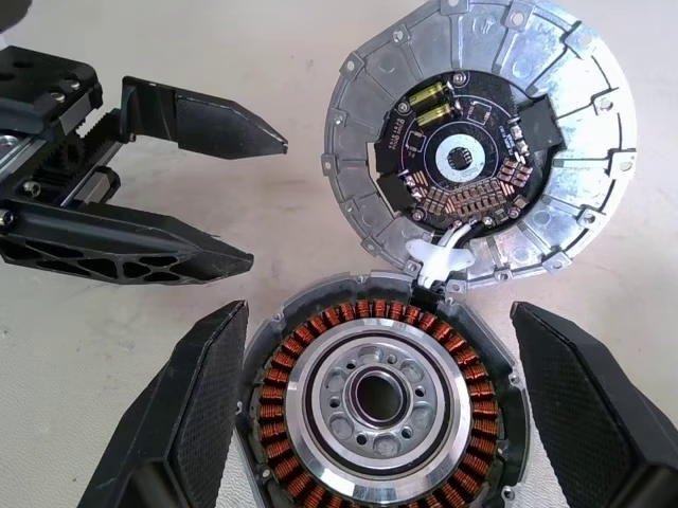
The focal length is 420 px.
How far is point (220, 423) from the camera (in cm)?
8.2
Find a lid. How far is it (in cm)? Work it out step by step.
Position in the image: (479, 159)
Edge pixels: (325, 146), (635, 146)
Apparent size = 635 - 325 = 310 px
Physical size ≈ 8.7 cm
Depth = focal length × physical size / apparent size = 420 × 8.7 / 310 = 11.8 cm
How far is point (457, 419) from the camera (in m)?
0.12
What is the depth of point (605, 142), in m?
0.11
